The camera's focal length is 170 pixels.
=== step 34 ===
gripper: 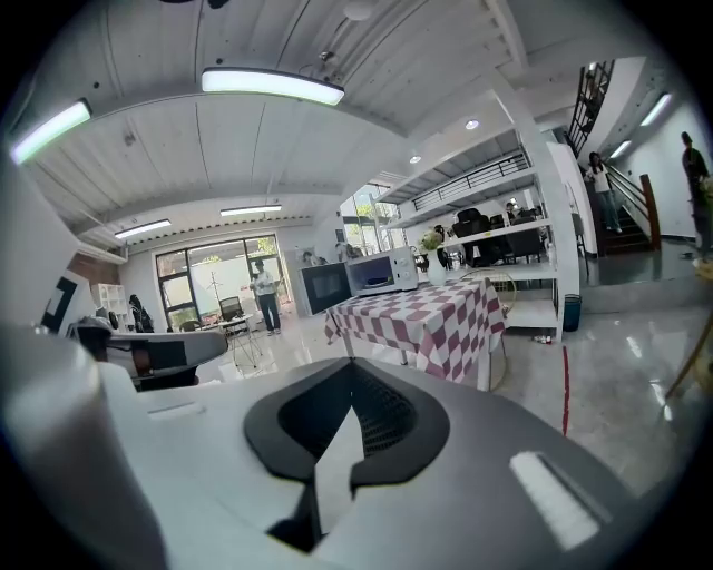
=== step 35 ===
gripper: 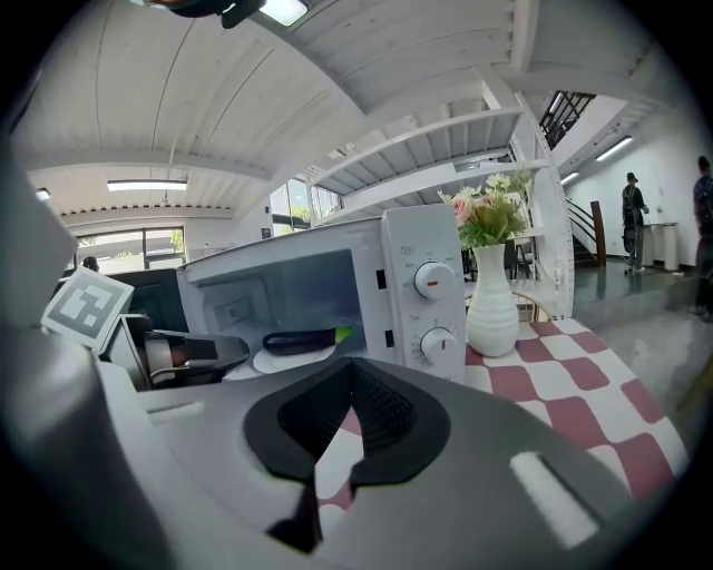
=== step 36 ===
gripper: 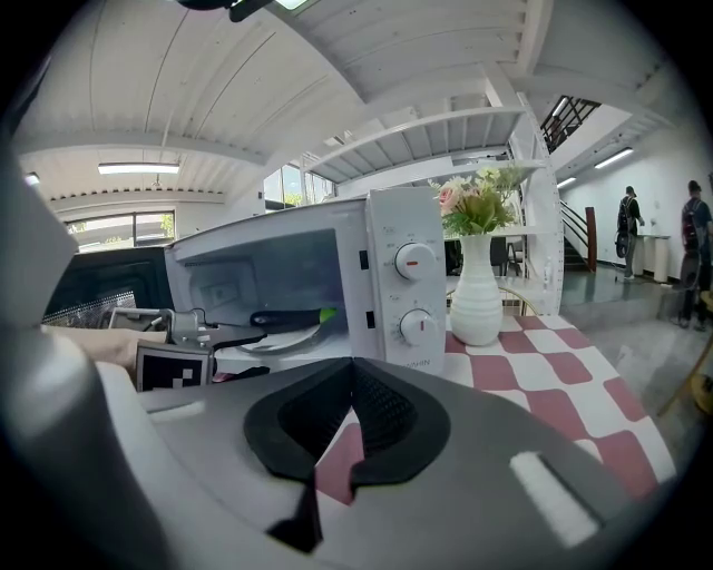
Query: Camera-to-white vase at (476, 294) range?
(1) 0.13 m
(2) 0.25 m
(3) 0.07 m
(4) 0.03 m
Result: 2
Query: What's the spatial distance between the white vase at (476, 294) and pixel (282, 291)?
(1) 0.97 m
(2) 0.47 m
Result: 2
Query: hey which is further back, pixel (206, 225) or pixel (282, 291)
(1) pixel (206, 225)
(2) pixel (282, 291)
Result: 1
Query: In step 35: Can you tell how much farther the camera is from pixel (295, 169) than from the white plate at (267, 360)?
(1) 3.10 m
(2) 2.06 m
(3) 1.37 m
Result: 2
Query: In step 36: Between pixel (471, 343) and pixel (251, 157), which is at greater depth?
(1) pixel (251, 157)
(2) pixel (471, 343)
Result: 1
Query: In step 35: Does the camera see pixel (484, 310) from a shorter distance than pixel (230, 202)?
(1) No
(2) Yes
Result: 2
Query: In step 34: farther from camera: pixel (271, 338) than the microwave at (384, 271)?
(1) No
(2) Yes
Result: 2
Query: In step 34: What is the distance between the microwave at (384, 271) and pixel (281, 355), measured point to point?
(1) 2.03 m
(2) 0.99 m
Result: 1
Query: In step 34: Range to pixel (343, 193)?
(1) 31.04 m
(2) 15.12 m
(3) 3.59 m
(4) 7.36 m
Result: 3
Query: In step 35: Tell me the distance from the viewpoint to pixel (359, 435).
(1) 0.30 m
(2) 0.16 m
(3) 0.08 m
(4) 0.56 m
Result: 2
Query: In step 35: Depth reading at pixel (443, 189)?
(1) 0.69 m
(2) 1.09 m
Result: 2
